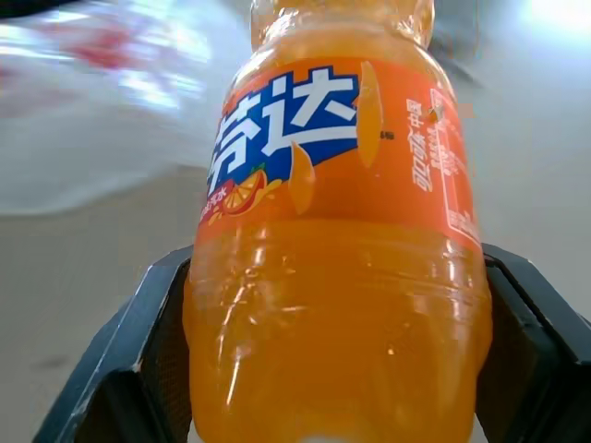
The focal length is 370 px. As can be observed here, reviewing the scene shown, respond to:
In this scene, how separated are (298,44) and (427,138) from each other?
0.035m

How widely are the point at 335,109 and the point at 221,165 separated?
0.085ft

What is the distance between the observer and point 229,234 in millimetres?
67

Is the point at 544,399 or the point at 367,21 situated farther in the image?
the point at 367,21

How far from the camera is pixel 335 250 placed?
0.060 meters

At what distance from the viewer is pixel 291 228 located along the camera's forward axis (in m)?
0.063

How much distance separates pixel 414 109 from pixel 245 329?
52 mm

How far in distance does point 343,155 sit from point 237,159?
21 mm

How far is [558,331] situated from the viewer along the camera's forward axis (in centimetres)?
6.0

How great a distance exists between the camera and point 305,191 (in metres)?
0.064

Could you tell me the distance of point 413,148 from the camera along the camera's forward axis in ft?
0.221

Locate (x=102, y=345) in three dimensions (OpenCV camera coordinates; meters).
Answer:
(-0.032, 0.021, 0.061)

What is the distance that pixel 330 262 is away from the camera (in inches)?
2.35

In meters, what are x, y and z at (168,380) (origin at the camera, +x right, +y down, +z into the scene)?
(-0.021, 0.028, 0.064)

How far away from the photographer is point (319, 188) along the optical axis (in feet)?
0.207

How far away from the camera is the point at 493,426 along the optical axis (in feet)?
0.222

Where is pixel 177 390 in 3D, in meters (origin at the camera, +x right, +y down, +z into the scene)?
(-0.021, 0.031, 0.066)

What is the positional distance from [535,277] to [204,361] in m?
0.066
